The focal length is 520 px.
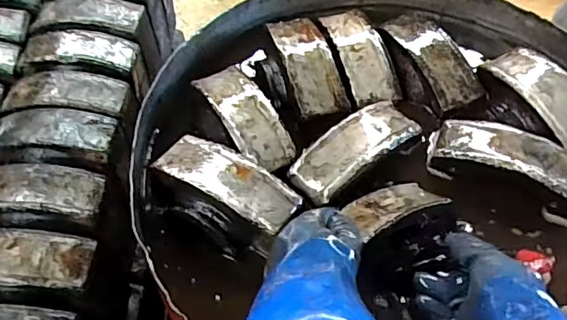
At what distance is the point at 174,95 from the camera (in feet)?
2.153

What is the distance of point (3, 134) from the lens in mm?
650

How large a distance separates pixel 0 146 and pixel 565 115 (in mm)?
659

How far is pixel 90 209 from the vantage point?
58.7 cm

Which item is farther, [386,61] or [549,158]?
[386,61]

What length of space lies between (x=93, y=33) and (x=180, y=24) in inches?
21.87

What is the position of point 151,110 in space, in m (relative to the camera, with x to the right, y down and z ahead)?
(-0.157, -0.059, 0.619)

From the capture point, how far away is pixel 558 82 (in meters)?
0.591

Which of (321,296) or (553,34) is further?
(553,34)

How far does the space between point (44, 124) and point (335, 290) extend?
0.444 meters

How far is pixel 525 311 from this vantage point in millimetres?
358

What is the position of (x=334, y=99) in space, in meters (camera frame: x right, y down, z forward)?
(0.060, -0.072, 0.616)

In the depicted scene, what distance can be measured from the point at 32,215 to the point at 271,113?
0.290m

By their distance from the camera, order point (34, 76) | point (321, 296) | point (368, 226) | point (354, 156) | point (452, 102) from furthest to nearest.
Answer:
point (34, 76)
point (452, 102)
point (354, 156)
point (368, 226)
point (321, 296)

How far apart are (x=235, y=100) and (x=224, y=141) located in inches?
1.91

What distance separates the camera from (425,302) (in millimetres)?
495

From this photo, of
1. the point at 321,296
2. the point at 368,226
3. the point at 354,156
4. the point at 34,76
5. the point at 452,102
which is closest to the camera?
the point at 321,296

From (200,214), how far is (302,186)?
4.46 inches

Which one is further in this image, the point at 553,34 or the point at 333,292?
the point at 553,34

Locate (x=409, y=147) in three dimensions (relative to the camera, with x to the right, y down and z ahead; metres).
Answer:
(0.142, -0.014, 0.586)

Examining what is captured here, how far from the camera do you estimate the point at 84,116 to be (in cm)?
65.0

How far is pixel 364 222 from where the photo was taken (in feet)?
1.661

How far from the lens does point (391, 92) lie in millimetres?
628
